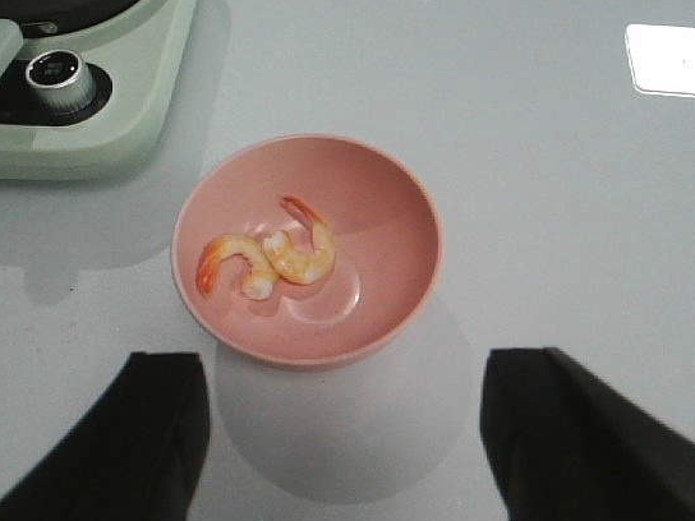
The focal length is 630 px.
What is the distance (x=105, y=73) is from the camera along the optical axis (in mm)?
365

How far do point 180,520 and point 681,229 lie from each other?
0.372 metres

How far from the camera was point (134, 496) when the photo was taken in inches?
3.11

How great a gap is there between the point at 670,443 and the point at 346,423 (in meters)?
0.255

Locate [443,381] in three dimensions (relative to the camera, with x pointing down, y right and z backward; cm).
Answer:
(6.4, 5.1, -33.9)

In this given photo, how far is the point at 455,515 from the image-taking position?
1.003ft

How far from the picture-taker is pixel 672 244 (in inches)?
15.00

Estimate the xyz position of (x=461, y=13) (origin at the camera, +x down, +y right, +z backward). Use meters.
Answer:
(-0.193, 0.089, -0.487)

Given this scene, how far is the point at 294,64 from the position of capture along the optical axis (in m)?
0.458

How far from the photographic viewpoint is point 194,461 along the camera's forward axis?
0.344 feet

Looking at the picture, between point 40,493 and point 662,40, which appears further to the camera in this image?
point 662,40

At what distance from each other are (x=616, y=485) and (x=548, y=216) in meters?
0.326

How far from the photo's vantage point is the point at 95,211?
1.284 feet

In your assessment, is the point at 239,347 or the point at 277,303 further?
the point at 277,303

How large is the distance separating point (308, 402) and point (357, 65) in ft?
0.828

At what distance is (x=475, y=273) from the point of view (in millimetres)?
371

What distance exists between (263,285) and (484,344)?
0.125 metres

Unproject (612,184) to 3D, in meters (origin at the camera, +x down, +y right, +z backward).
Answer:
(-0.048, 0.168, -0.403)

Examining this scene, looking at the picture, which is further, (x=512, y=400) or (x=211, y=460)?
(x=211, y=460)

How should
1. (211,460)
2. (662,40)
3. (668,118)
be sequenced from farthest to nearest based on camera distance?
(662,40)
(668,118)
(211,460)

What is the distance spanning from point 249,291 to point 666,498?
284mm

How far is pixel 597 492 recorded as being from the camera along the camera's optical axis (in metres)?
0.083

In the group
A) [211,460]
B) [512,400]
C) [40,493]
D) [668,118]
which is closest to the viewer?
[40,493]
